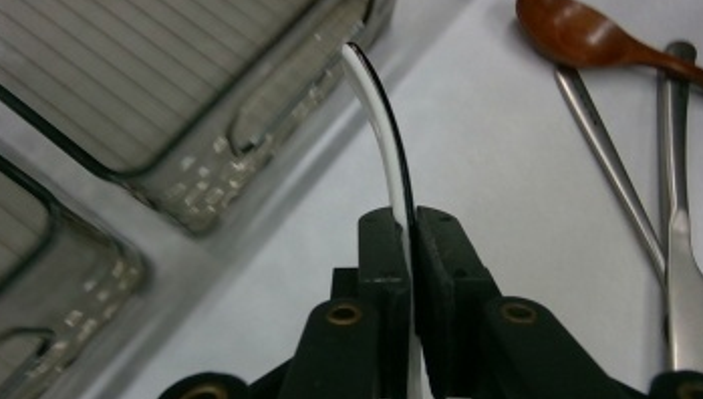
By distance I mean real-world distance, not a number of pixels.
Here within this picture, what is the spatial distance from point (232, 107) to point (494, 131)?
13.7 centimetres

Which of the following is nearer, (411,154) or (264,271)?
(264,271)

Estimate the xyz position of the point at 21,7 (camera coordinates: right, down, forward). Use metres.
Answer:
(-0.154, -0.090, 0.212)

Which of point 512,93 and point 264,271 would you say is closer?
point 264,271

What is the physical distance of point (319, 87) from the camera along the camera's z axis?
0.626 ft

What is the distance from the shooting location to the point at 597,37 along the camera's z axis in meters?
0.222

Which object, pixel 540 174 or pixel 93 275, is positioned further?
pixel 540 174

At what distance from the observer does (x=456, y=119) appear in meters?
0.219

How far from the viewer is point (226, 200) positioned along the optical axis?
184 mm

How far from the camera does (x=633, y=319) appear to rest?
0.196 m

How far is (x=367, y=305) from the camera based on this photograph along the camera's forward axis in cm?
7.2

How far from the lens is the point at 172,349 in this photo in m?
0.176

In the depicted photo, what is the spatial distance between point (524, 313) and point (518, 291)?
0.138 meters

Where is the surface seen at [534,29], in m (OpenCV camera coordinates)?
(0.093, -0.086, 0.220)

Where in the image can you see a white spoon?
[385,140]

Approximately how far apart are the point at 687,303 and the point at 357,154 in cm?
16.8

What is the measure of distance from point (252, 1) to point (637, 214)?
8.60 inches

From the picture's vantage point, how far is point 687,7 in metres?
0.256
